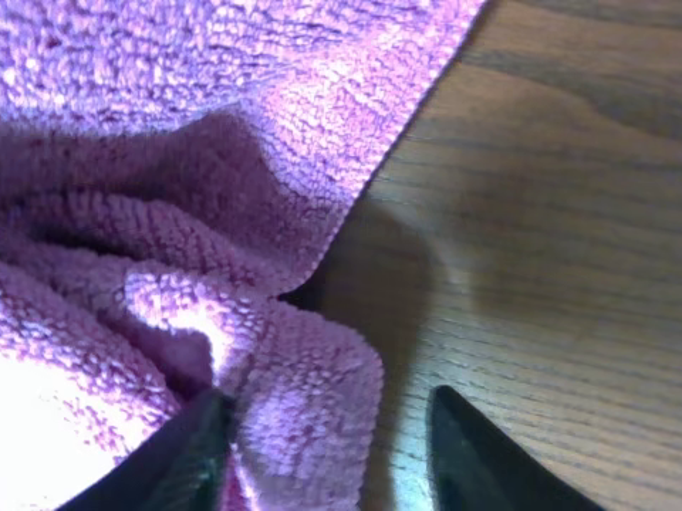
<question>In this picture, how far from the camera is the spot at (590, 240), in millimeters?</question>
<answer>From the look of it, the spot at (590, 240) is 108 millimeters from the camera.</answer>
<question>Tell me the distance from the viewpoint to the spot at (500, 192). (in millimeters)</question>
<answer>The spot at (500, 192) has a depth from the camera of 111 millimeters.</answer>
<question>As seen in the photo, which lies farther from the camera: the spot at (536, 415) or the spot at (498, 467)?</question>
<answer>Between the spot at (536, 415) and the spot at (498, 467), the object deeper in the scene is the spot at (536, 415).</answer>
<question>In this picture, how far from the camera is the spot at (210, 406), in millimeters?</question>
<answer>The distance from the camera to the spot at (210, 406) is 84 millimeters.</answer>
<question>What is the depth value of the spot at (347, 273), in millimeters?</question>
<answer>The depth of the spot at (347, 273) is 125 millimeters.</answer>
<question>Quick check: how far is the spot at (500, 192) from the spot at (210, 406), in millimeters?</question>
<answer>The spot at (210, 406) lies at a distance from the spot at (500, 192) of about 80 millimeters.</answer>
